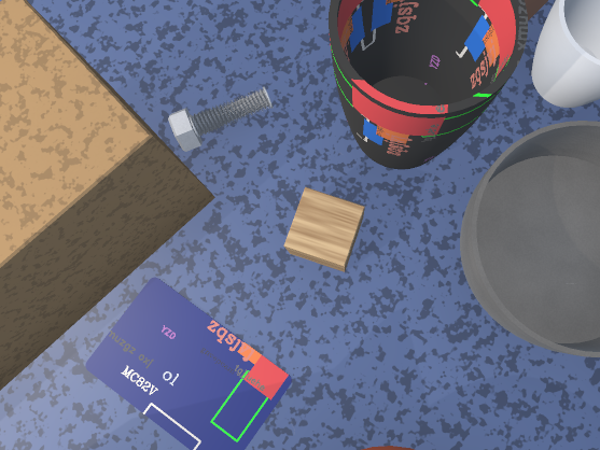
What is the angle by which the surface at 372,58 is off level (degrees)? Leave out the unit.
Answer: 82
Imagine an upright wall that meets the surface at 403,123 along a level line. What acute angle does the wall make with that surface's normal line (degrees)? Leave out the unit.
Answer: 89
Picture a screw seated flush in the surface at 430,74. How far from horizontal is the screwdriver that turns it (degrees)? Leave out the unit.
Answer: 9
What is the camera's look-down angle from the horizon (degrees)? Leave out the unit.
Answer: 79
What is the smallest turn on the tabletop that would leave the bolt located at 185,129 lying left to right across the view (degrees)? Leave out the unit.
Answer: 22
